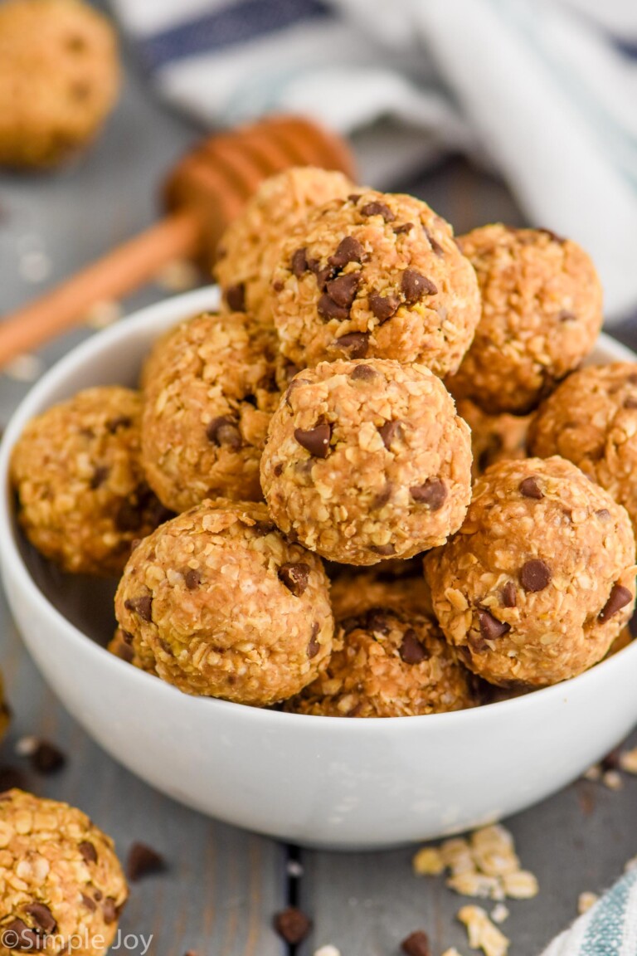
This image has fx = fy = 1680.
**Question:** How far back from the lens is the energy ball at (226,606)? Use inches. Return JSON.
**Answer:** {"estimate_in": 11}

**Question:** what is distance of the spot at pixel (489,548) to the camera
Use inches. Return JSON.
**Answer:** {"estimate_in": 11}

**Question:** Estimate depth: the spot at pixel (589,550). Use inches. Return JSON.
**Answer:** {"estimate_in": 11}

